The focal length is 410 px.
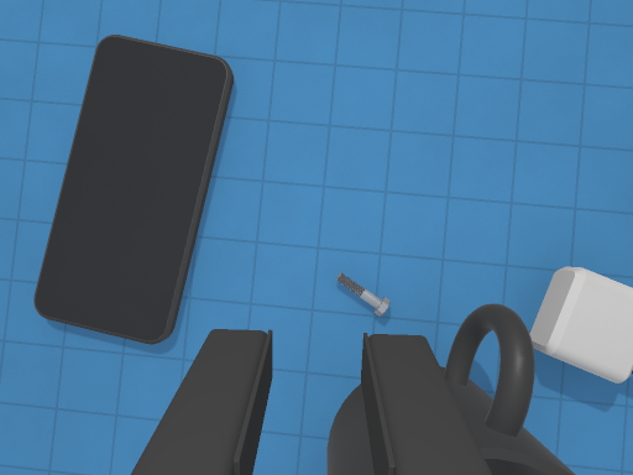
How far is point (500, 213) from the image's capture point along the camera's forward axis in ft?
0.65

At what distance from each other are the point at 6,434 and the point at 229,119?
0.622 feet

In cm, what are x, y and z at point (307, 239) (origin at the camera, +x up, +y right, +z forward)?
(-0.1, -0.5, 20.0)

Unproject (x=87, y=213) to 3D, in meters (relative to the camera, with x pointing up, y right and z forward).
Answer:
(0.011, -0.109, 0.196)

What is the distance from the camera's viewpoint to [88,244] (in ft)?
0.64

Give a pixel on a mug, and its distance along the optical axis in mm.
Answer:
(475, 407), 144 mm

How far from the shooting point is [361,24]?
0.20 m

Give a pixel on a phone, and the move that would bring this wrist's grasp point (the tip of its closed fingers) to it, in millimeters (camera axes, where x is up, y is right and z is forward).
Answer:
[134,189], offset (50, -87, 100)

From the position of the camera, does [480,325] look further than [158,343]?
No

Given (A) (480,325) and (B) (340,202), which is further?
(B) (340,202)

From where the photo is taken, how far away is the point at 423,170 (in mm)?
200

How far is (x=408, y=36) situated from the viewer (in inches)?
7.95

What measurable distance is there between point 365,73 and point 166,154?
0.10m

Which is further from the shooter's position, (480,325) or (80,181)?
(80,181)

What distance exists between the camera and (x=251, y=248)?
0.660ft

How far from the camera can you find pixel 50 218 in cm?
20.5

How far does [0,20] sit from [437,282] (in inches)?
10.06

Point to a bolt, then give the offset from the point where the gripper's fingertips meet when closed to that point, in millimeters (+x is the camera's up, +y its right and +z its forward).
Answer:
[365, 295], offset (0, 23, 97)

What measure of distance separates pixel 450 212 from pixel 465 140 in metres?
0.04

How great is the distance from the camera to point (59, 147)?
0.21 meters

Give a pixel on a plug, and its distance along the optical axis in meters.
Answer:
(587, 323), 0.173 meters
